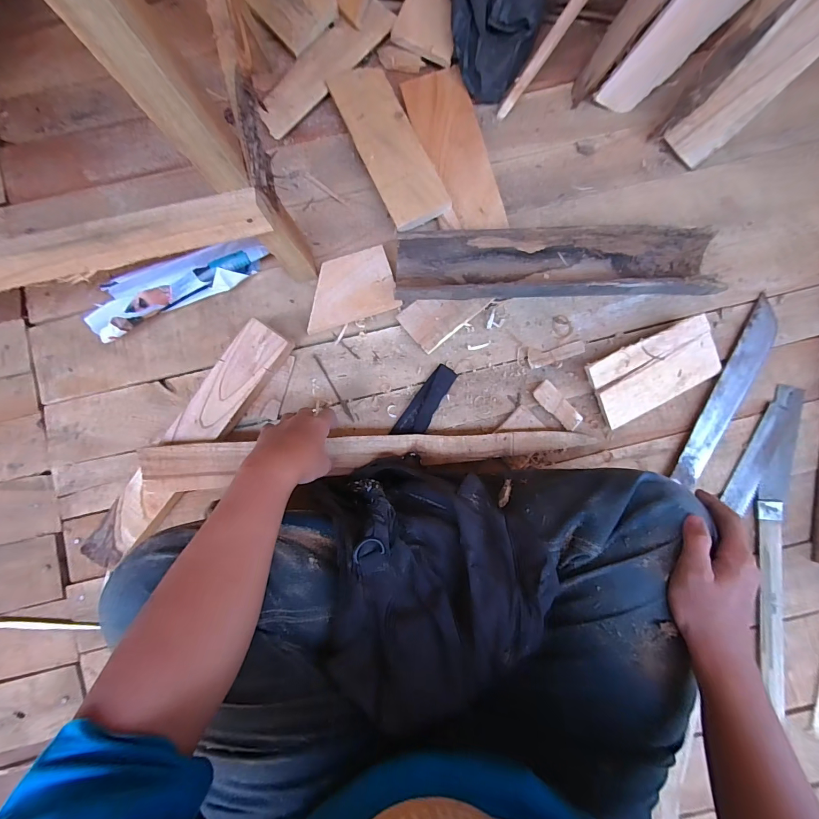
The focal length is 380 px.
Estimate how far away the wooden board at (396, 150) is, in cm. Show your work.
Endpoints: (351, 70), (428, 222)
Physical size ≈ 24.6 cm
Size in pixels = √((428 − 351)² + (222 − 70)²) = 170 px
Distance = focal length × physical size ÷ size in pixels = 380 × 24.6 ÷ 170 = 55.0 cm
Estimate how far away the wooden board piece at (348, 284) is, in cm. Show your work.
Endpoints: (306, 331), (400, 301)
Physical size ≈ 14.2 cm
Size in pixels = √((400 − 306)² + (331 − 301)²) = 99 px
Distance = focal length × physical size ÷ size in pixels = 380 × 14.2 ÷ 99 = 54.5 cm
